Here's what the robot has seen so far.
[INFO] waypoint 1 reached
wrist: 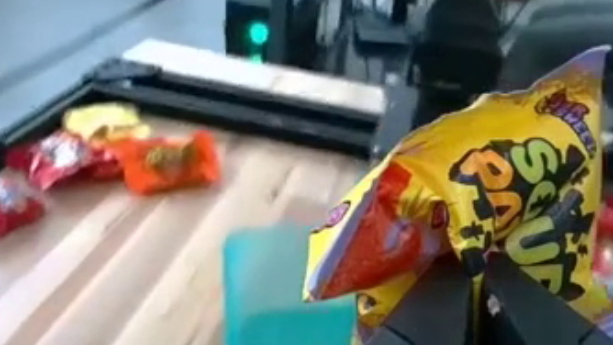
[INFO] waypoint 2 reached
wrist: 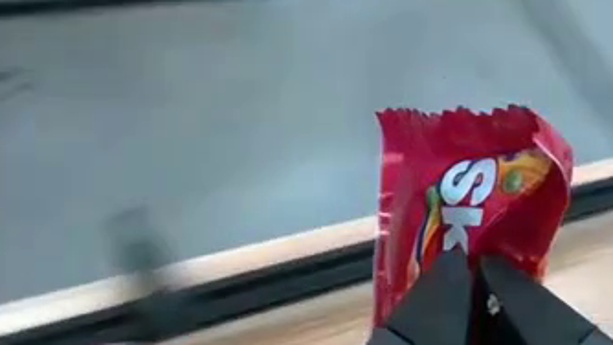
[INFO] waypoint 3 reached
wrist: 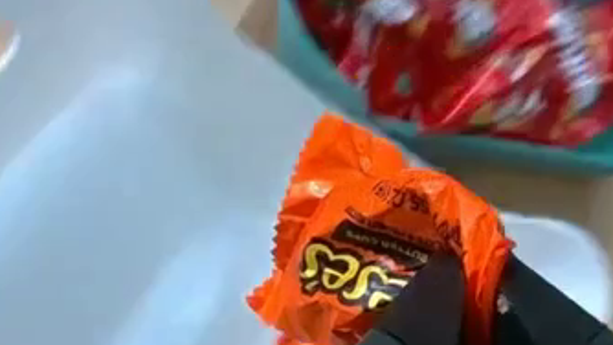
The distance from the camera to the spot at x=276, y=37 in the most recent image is 26.4 cm.
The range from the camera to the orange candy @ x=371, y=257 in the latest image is 11.3 cm.
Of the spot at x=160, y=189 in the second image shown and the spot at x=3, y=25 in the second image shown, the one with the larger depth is the spot at x=3, y=25 in the second image shown.
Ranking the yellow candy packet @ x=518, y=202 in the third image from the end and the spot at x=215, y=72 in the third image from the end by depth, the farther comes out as the spot at x=215, y=72 in the third image from the end.
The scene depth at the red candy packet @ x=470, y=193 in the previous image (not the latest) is 10.7 cm.
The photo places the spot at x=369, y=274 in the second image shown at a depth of 37.2 cm.
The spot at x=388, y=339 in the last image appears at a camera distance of 7.0 cm.
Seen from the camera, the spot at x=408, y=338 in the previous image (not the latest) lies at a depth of 7.0 cm.
